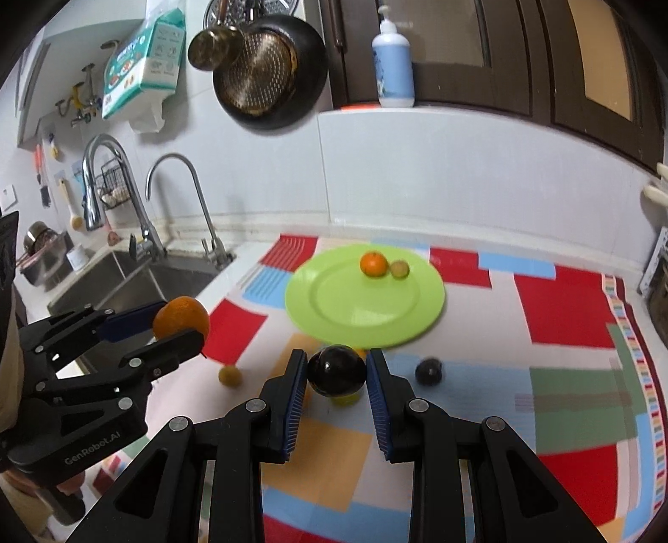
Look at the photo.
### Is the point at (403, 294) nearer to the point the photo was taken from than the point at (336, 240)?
Yes.

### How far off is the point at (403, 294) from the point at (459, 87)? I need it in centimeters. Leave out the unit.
36.0

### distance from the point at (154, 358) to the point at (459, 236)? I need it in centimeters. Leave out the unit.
42.8

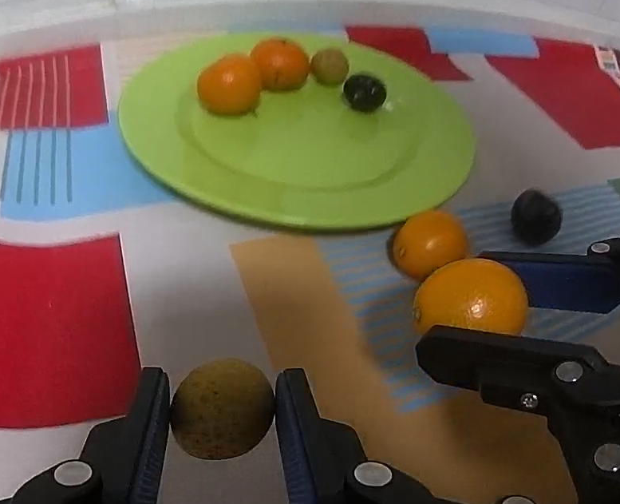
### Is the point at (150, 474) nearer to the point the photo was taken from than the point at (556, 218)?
Yes.

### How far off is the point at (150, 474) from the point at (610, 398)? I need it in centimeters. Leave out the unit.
10.0

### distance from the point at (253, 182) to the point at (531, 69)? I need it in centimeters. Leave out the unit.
36.0

